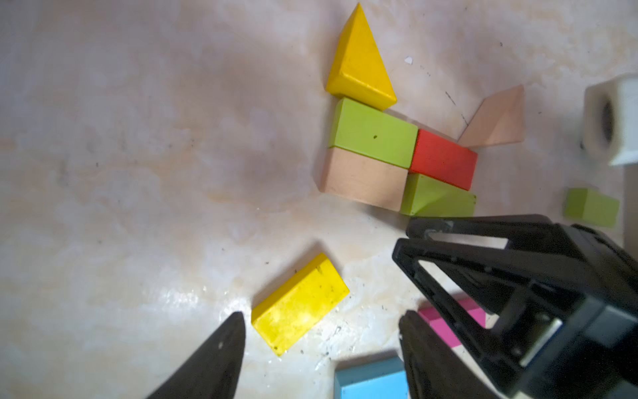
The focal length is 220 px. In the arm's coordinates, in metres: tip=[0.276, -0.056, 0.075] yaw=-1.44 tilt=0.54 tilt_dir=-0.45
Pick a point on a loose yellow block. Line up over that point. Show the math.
Loose yellow block: pixel (300, 304)
Where the gripper would land: (297, 277)
Offset right in the image ≈ 0.002 m
Offset up in the image ≈ -0.015 m
Image right, in the arm's axes = (cos(yaw), sin(yaw)) = (cos(-1.44), sin(-1.44)) = (0.130, -0.991)
Image up, in the arm's axes = (-sin(yaw), cos(yaw)) = (0.991, 0.130)
Move = offset right * image right + offset up * image up = 0.002 * (0.130, -0.991) + (-0.015) * (0.991, 0.130) = (-0.015, -0.004) m
Goal = tip + move = (0.276, -0.056) + (-0.015, -0.004) = (0.261, -0.060) m
Length of the move = sqrt((-0.015)^2 + (-0.004)^2) = 0.016 m
Lined up already (within 0.02 m)? 0.016 < 0.02, so yes
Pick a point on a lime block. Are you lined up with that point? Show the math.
Lime block: pixel (374, 138)
Where the gripper would land: (297, 277)
Offset right in the image ≈ 0.054 m
Offset up in the image ≈ 0.087 m
Image right, in the arm's axes = (cos(yaw), sin(yaw)) = (cos(-1.44), sin(-1.44)) = (0.130, -0.991)
Image up, in the arm's axes = (-sin(yaw), cos(yaw)) = (0.991, 0.130)
Move = offset right * image right + offset up * image up = 0.054 * (0.130, -0.991) + 0.087 * (0.991, 0.130) = (0.093, -0.042) m
Goal = tip + move = (0.276, -0.056) + (0.093, -0.042) = (0.369, -0.098) m
Length of the move = sqrt(0.093^2 + (-0.042)^2) = 0.102 m
Lined up (within 0.02 m)? 0.102 >= 0.02, so no
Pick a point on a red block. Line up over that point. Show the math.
Red block: pixel (444, 160)
Where the gripper would land: (297, 277)
Offset right in the image ≈ 0.113 m
Offset up in the image ≈ 0.074 m
Image right, in the arm's axes = (cos(yaw), sin(yaw)) = (cos(-1.44), sin(-1.44)) = (0.130, -0.991)
Image up, in the arm's axes = (-sin(yaw), cos(yaw)) = (0.991, 0.130)
Move = offset right * image right + offset up * image up = 0.113 * (0.130, -0.991) + 0.074 * (0.991, 0.130) = (0.088, -0.102) m
Goal = tip + move = (0.276, -0.056) + (0.088, -0.102) = (0.364, -0.158) m
Length of the move = sqrt(0.088^2 + (-0.102)^2) = 0.135 m
Lined up already (within 0.02 m)? 0.135 >= 0.02, so no
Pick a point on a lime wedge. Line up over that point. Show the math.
Lime wedge: pixel (434, 198)
Where the gripper would land: (297, 277)
Offset right in the image ≈ 0.105 m
Offset up in the image ≈ 0.047 m
Image right, in the arm's axes = (cos(yaw), sin(yaw)) = (cos(-1.44), sin(-1.44)) = (0.130, -0.991)
Image up, in the arm's axes = (-sin(yaw), cos(yaw)) = (0.991, 0.130)
Move = offset right * image right + offset up * image up = 0.105 * (0.130, -0.991) + 0.047 * (0.991, 0.130) = (0.060, -0.098) m
Goal = tip + move = (0.276, -0.056) + (0.060, -0.098) = (0.336, -0.154) m
Length of the move = sqrt(0.060^2 + (-0.098)^2) = 0.115 m
Lined up already (within 0.02 m)? 0.115 >= 0.02, so no
